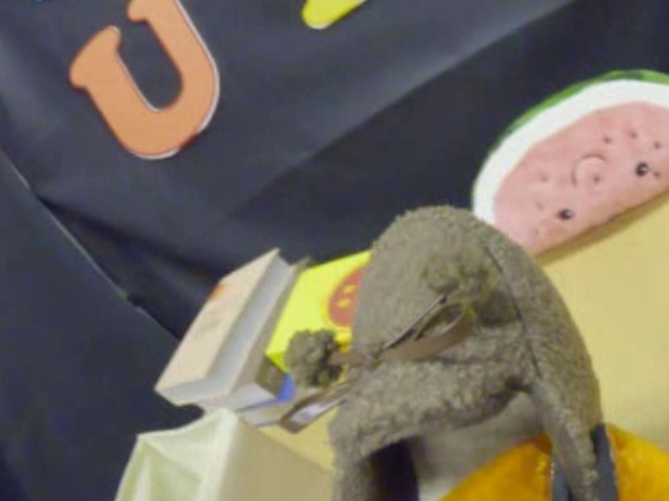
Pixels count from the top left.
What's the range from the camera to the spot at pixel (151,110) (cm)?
I'd say 98.3 centimetres.

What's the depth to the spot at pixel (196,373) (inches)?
Somewhere near 27.4 inches.

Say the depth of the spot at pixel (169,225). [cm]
Close to 112.8 centimetres.

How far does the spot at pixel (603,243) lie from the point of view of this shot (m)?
Its depth is about 0.523 metres.

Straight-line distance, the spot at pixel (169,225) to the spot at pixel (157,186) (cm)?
The distance is about 9.7 centimetres.

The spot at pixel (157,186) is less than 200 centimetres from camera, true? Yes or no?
Yes.

